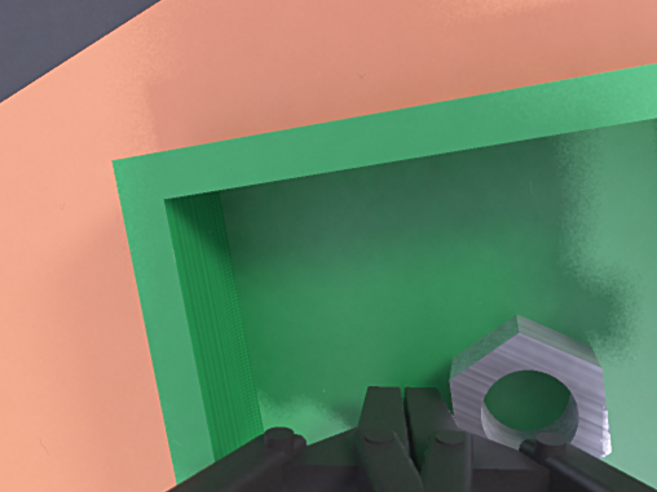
[INFO] camera depth of the nut at pixel 532,353: 5in.
[INFO] lens-to-tray at pixel 468,261 distance: 6in.
[INFO] the spot at pixel 132,304 distance to camera: 6in.
[INFO] Distance (the spot at pixel 132,304, the nut at pixel 532,353): 3in.
[INFO] viewer distance to the spot at pixel 402,215: 6in.
[INFO] Euclidean the spot at pixel 402,215–the spot at pixel 20,338: 3in.
[INFO] the spot at pixel 649,292 camera range: 5in.
